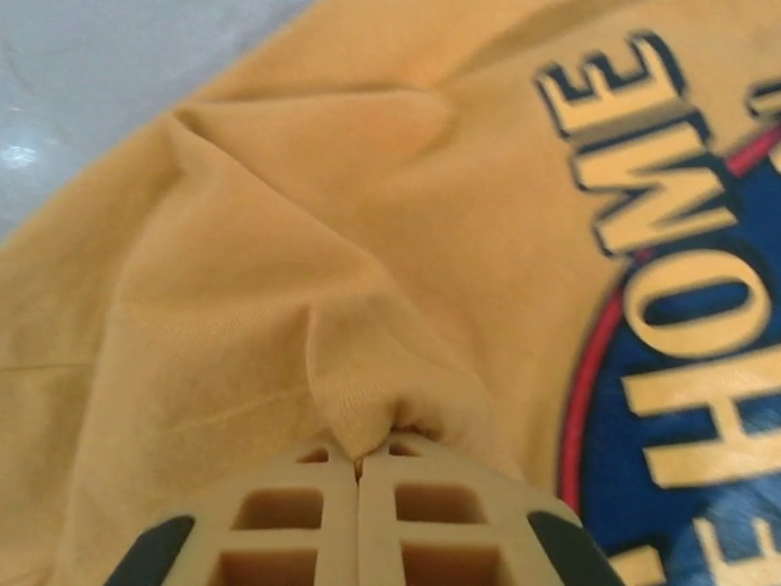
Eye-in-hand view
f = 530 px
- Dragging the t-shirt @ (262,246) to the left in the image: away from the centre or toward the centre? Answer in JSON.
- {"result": "away from the centre"}
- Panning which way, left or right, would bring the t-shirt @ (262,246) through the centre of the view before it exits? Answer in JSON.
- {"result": "left"}
